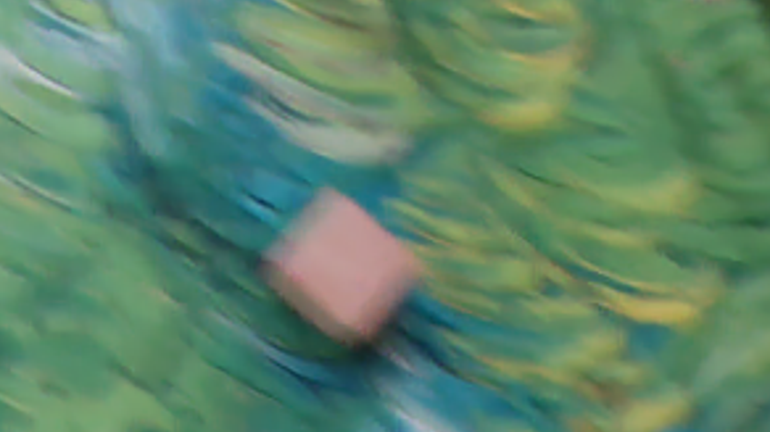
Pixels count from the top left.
### Width across the block @ column 341, row 270, please. No need to be exact. Use a full sentence.
To grasp the block @ column 341, row 270, the gripper must open about 3 cm.

